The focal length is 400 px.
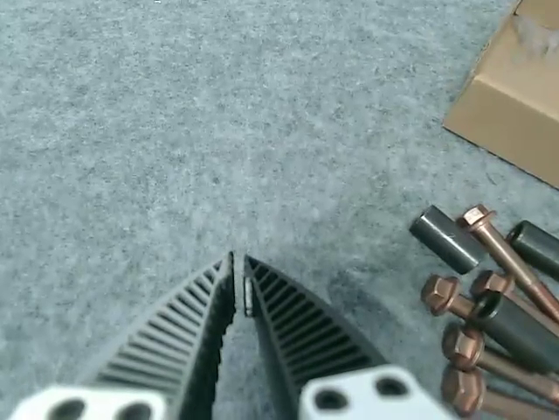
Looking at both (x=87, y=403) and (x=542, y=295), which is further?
(x=542, y=295)

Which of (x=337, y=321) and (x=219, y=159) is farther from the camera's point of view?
(x=219, y=159)

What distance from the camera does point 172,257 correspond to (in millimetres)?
179

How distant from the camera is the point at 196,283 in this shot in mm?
117

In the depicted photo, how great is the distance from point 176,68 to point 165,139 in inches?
1.78

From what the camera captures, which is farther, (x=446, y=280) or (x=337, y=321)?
(x=446, y=280)

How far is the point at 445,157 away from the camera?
0.220 meters

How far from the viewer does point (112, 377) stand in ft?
0.271

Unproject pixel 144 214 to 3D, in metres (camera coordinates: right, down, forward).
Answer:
(-0.061, 0.003, 0.187)

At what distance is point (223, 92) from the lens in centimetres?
21.9

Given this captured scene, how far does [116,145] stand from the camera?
199mm

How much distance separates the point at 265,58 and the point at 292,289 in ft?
0.530

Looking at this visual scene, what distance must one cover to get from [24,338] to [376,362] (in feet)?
0.477

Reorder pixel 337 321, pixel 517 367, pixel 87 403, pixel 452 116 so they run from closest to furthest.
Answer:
pixel 87 403, pixel 337 321, pixel 517 367, pixel 452 116

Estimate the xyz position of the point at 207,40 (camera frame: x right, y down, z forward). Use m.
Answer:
(-0.038, -0.097, 0.231)

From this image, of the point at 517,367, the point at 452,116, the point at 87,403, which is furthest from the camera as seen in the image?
the point at 452,116

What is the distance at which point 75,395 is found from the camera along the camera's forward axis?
0.072 meters

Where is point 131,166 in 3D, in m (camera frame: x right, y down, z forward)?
(-0.070, -0.021, 0.195)

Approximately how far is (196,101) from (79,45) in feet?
0.233

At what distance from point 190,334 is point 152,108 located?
147 mm

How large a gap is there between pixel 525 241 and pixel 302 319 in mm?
137

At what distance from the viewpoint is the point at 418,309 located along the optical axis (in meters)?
0.185

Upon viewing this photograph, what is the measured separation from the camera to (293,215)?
195 mm
